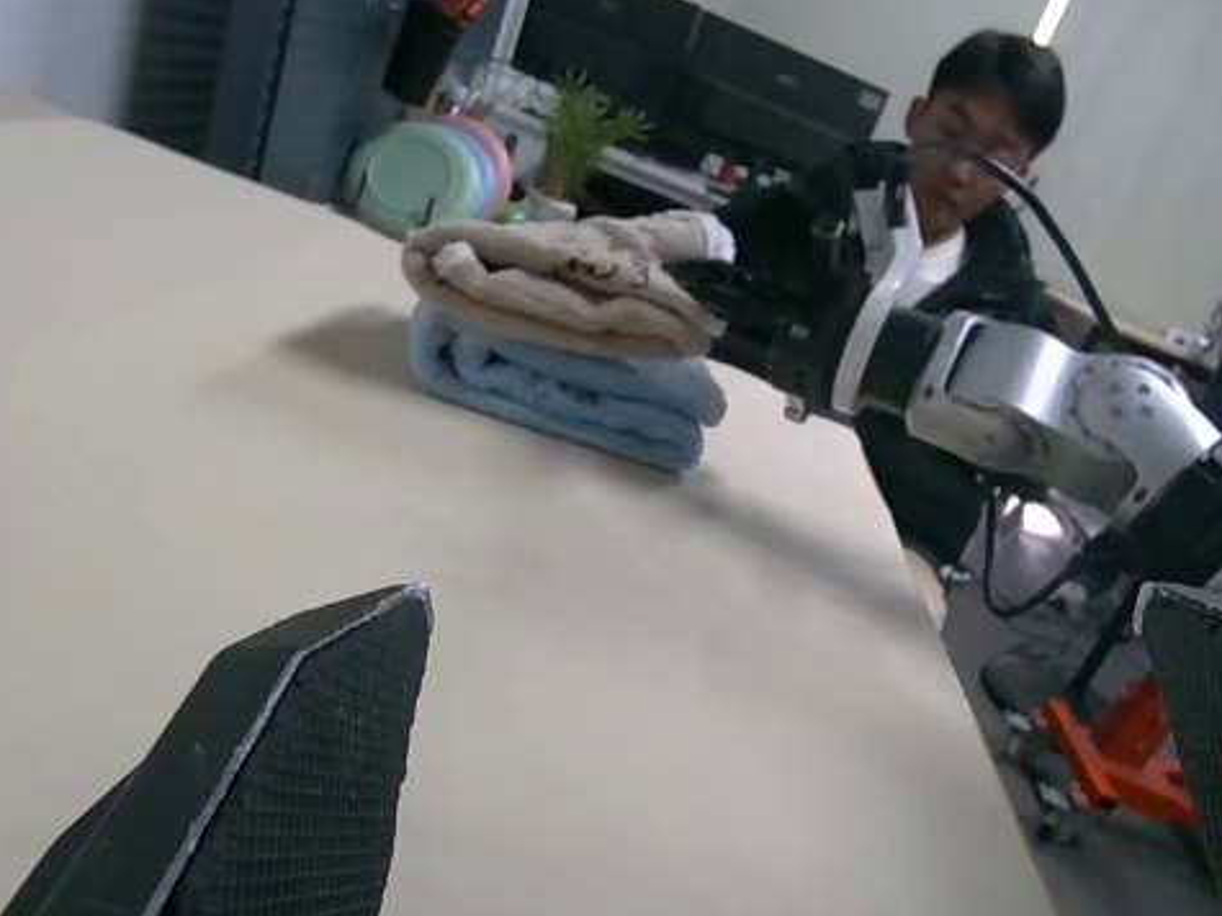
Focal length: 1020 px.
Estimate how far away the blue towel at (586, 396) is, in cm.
49.2
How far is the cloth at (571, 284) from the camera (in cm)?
47.3
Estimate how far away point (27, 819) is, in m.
0.187
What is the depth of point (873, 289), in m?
0.457
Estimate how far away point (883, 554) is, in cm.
52.0
